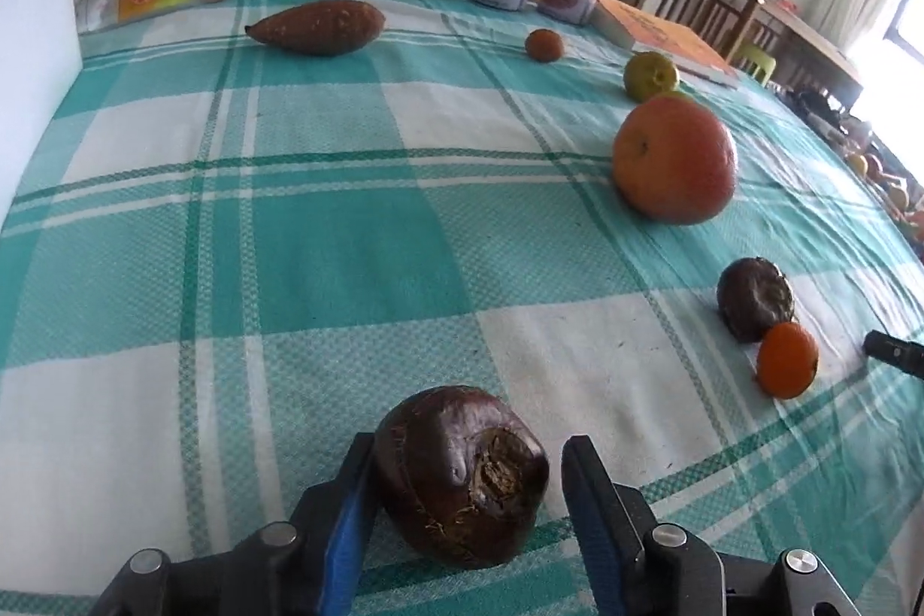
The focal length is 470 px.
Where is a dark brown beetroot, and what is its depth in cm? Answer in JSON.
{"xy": [460, 468], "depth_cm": 9.9}
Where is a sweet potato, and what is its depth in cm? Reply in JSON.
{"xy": [331, 27], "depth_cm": 23.8}
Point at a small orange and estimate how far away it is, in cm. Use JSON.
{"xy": [786, 366], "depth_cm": 16.6}
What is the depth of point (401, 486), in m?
0.099
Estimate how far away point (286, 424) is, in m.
0.124
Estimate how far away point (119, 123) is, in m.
0.181
